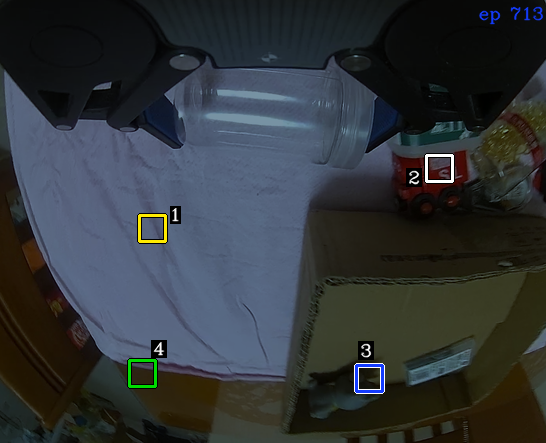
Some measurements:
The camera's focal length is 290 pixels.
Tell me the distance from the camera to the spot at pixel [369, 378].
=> The range from the camera to the spot at pixel [369, 378] is 11.6 in.
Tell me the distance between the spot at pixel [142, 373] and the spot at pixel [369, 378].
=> The real-world distance between the spot at pixel [142, 373] and the spot at pixel [369, 378] is approximately 11.9 in.
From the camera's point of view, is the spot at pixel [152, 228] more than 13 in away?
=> no
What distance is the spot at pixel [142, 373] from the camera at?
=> Relative to the camera, the spot at pixel [142, 373] sits at a depth of 13.4 in.
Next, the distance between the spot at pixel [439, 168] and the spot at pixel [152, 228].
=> distance from the spot at pixel [439, 168] to the spot at pixel [152, 228] is roughly 8.2 in
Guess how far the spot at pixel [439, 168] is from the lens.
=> The camera is separated from the spot at pixel [439, 168] by 6.2 in.
